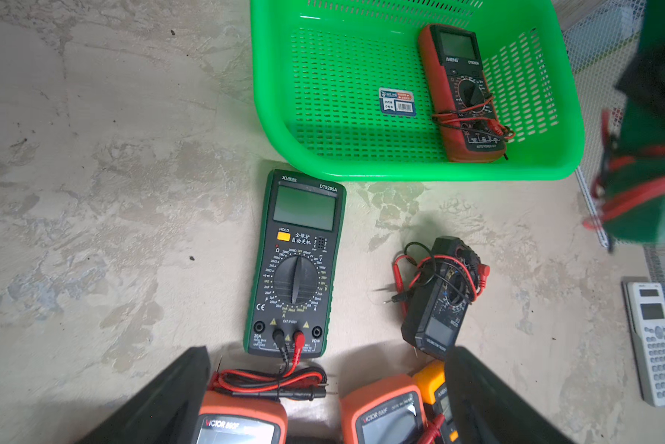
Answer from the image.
- Starting at the red meter located at (461, 92) in the picture, would you move down or up to reach the green meter located at (296, 263)?
= down
- Toward which side of the frame must the green meter located at (296, 263) be moved to get to the red meter located at (461, 92)? Say left or right.
= right
